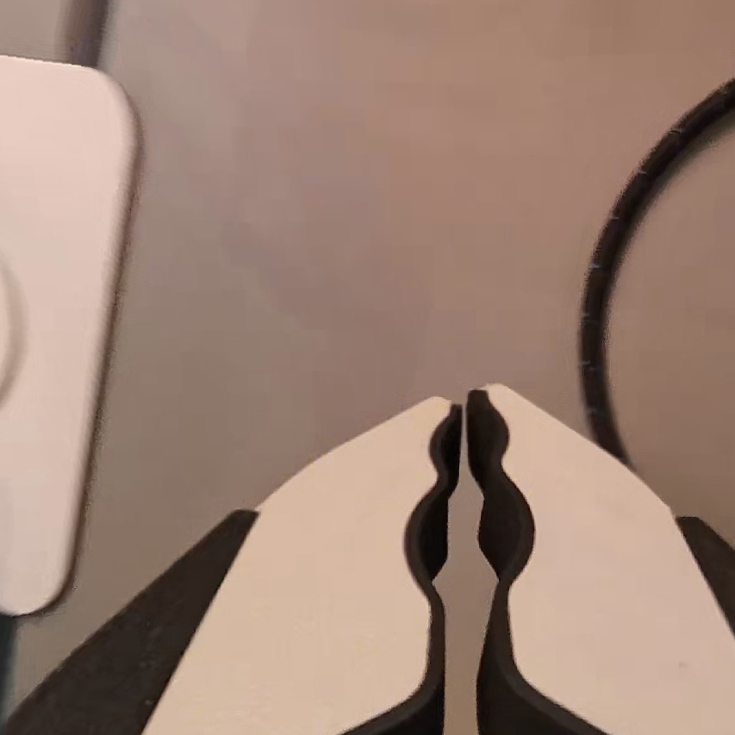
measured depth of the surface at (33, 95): 31.8 cm.
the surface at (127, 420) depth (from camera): 29.5 cm.
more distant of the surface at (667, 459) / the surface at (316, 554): The surface at (667, 459).
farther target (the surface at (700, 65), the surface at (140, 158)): The surface at (140, 158).
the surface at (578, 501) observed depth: 9.3 cm.
